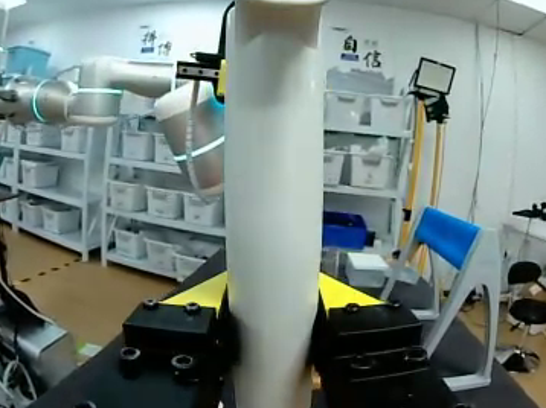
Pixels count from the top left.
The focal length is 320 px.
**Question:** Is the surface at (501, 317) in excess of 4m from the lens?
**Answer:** No

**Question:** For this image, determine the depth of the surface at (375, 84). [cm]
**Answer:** About 252.7cm.

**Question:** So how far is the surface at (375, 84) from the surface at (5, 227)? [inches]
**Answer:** Roughly 165.8in in a straight line.

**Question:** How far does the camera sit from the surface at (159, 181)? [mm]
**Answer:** I'd say 2848mm.

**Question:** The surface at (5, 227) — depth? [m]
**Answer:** The surface at (5, 227) sits about 2.763m away.

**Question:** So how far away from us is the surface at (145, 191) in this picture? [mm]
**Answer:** The depth is 2515mm.

